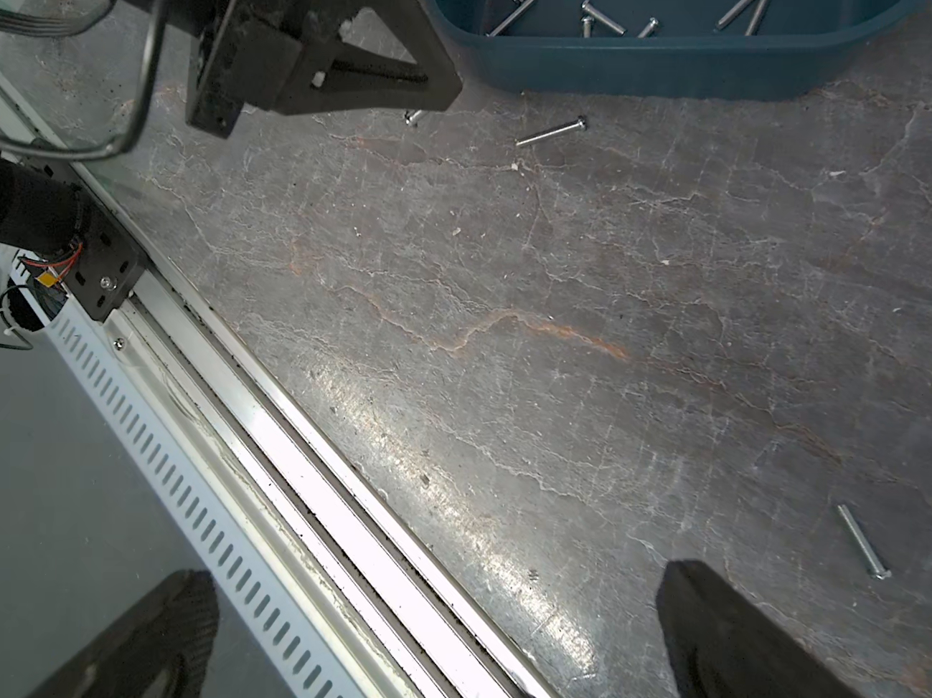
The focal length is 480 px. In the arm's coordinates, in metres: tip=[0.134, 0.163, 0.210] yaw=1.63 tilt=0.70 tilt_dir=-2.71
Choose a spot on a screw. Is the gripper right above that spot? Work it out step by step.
Screw: at (879, 570)
Going straight down, the gripper lands at: (541, 486)
Offset right in the picture ~ 0.159 m
Offset up in the picture ~ -0.029 m
Picture right, in the arm's axes = (cos(yaw), sin(yaw)) = (cos(1.63), sin(1.63)) = (-0.059, 0.998)
Picture up, in the arm's axes = (-sin(yaw), cos(yaw)) = (-0.998, -0.059)
Move = offset right * picture right + offset up * picture up = 0.159 * (-0.059, 0.998) + (-0.029) * (-0.998, -0.059) = (0.020, 0.160) m
Target = tip + move = (0.134, 0.163) + (0.020, 0.160) = (0.154, 0.323) m
Length of the move = sqrt(0.020**2 + 0.160**2) = 0.161 m
Lined up (within 0.02 m)? 0.161 >= 0.02, so no
